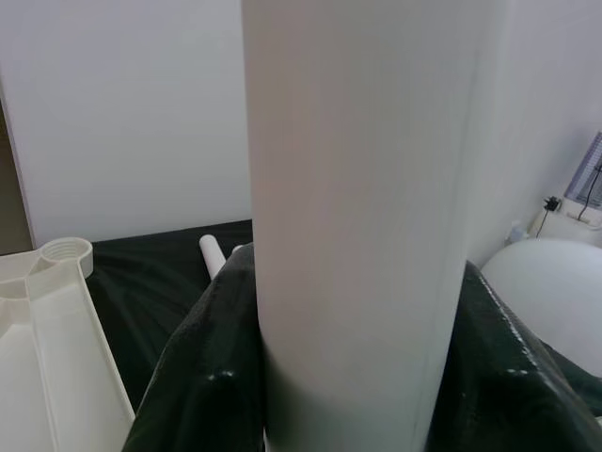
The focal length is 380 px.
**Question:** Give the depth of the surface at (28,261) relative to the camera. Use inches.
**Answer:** 19 inches

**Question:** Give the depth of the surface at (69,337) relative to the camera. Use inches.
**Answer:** 16 inches

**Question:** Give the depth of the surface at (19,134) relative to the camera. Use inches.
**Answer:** 20 inches

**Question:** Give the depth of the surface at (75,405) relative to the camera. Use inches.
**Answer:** 13 inches

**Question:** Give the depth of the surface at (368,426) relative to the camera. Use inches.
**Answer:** 2 inches

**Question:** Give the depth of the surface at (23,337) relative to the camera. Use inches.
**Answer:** 16 inches

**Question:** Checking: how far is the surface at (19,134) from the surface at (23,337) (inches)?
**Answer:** 11 inches

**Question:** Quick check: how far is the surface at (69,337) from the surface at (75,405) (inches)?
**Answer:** 4 inches

